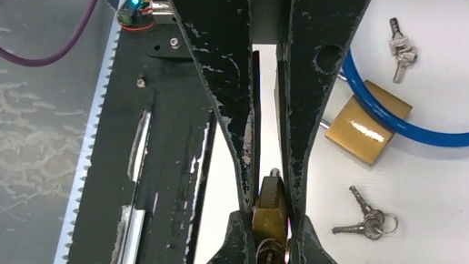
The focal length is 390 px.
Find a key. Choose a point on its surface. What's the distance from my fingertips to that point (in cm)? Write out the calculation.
Where the fingertips would meet: at (277, 222), depth ≈ 15.0 cm
Key: at (370, 227), depth ≈ 33.6 cm
Forward = object depth − fingertip depth = 33.6 − 15.0 = 18.6 cm
Right of the fingertips ≈ 7.7 cm
Down from the fingertips ≈ 2.5 cm
Total distance = √(forward² + right² + down²) = √(18.6² + 7.7² + 2.5²) = 20.3 cm
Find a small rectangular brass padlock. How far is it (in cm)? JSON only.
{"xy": [356, 131], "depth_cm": 34.7}
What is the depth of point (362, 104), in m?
0.348
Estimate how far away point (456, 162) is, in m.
0.345
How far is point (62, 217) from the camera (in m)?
0.372
